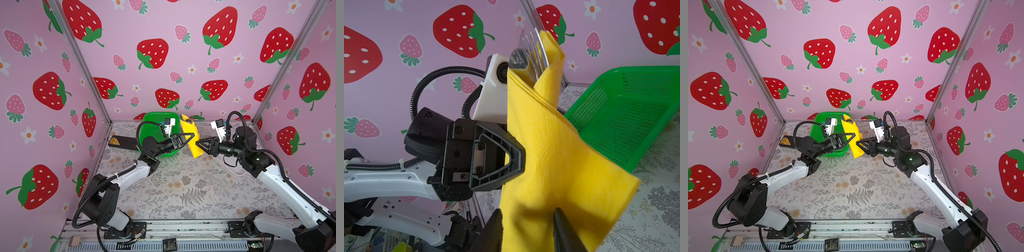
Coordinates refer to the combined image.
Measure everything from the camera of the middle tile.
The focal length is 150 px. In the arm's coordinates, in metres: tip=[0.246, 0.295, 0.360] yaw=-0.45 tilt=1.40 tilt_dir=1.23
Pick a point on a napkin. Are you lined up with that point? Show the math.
Napkin: pixel (548, 151)
Spot straight below the gripper: (526, 218)
Offset right in the picture ≈ 0.028 m
Offset up in the picture ≈ 0.022 m
Picture right, in the arm's axes = (cos(yaw), sin(yaw)) = (cos(-0.45), sin(-0.45)) = (0.900, -0.435)
Picture up, in the arm's axes = (-sin(yaw), cos(yaw)) = (0.435, 0.900)
Move = offset right × picture right + offset up × picture up = 0.028 × (0.900, -0.435) + 0.022 × (0.435, 0.900) = (0.035, 0.008) m
Goal = tip + move = (0.246, 0.295) + (0.035, 0.008) = (0.281, 0.303) m
Distance to move = √(0.035² + 0.008²) = 0.036 m
Lined up (within 0.02 m)? 0.036 ≥ 0.02, so no
